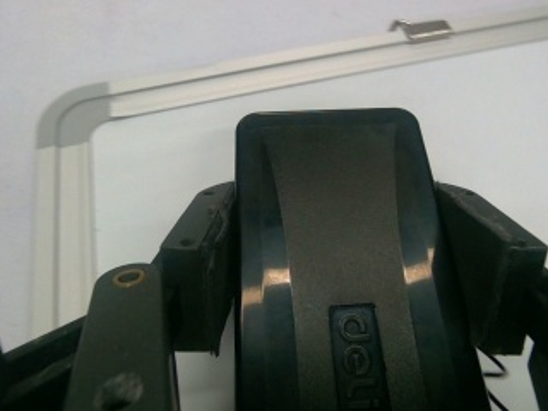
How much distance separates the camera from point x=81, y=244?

About 118 mm

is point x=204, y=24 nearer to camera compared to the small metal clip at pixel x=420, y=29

Nope

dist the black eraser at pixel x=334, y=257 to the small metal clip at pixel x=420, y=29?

About 117 mm

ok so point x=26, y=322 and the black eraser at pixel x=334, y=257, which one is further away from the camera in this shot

Point x=26, y=322

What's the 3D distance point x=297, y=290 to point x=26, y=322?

About 92 mm

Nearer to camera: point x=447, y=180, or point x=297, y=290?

Point x=297, y=290

